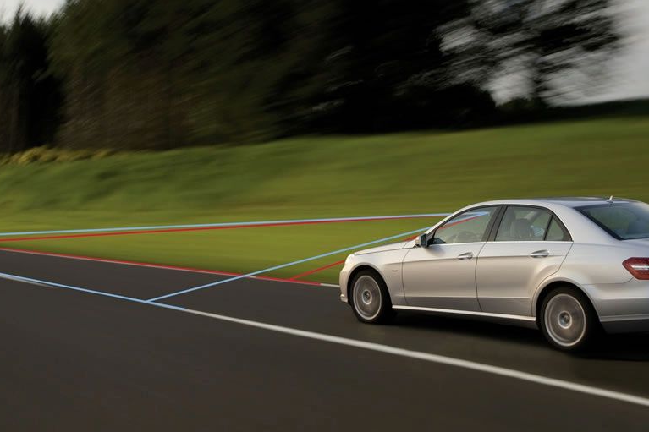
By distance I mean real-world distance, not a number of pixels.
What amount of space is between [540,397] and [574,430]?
2.55 ft

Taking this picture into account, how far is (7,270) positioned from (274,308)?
7774mm

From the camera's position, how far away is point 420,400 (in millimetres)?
5966

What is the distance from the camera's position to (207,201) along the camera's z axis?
32383mm

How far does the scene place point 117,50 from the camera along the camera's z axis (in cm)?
4942

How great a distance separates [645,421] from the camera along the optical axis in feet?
17.4

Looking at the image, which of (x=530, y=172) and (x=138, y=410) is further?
(x=530, y=172)

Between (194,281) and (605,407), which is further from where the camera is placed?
(194,281)

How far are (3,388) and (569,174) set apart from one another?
55.2 ft

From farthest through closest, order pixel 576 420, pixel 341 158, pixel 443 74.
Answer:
pixel 443 74 → pixel 341 158 → pixel 576 420

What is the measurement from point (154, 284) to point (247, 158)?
23.5 metres

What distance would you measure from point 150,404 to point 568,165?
17510 mm

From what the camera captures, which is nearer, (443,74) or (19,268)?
(19,268)

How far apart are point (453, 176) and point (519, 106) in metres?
17.0

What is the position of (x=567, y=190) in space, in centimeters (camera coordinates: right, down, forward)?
(566, -60, 1957)

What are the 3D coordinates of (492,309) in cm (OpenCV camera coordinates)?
(156, 87, 787)

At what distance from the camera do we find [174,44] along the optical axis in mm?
44891

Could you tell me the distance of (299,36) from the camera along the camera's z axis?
3750 cm

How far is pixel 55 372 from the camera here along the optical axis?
23.2 feet

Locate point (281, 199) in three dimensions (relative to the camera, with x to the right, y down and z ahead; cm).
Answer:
(-145, -55, 2795)

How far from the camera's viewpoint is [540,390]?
6.13 m

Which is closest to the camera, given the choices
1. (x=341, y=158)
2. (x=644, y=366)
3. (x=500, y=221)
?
(x=644, y=366)

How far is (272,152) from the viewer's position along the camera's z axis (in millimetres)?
35764
